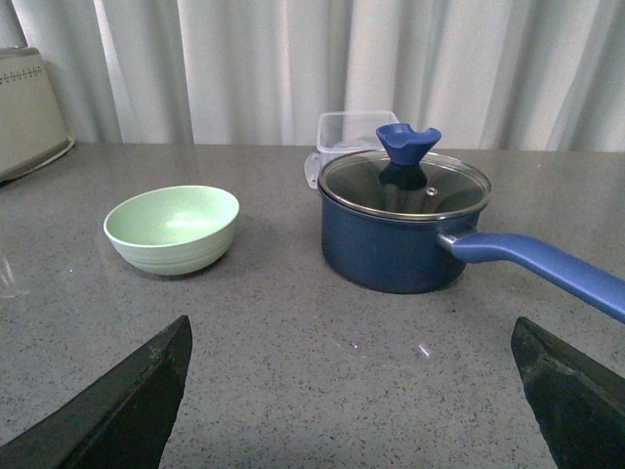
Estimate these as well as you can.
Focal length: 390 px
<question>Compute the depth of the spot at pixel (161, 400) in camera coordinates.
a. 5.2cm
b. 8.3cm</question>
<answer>b. 8.3cm</answer>
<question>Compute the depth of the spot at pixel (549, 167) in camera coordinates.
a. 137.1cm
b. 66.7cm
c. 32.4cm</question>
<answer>b. 66.7cm</answer>
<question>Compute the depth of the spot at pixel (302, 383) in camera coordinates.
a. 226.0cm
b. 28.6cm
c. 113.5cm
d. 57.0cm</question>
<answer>b. 28.6cm</answer>
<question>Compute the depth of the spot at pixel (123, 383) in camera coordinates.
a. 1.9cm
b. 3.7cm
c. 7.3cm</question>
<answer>c. 7.3cm</answer>
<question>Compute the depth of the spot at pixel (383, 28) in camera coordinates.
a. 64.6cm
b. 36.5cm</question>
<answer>a. 64.6cm</answer>
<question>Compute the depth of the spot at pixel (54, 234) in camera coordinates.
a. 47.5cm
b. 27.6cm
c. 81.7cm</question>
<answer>a. 47.5cm</answer>
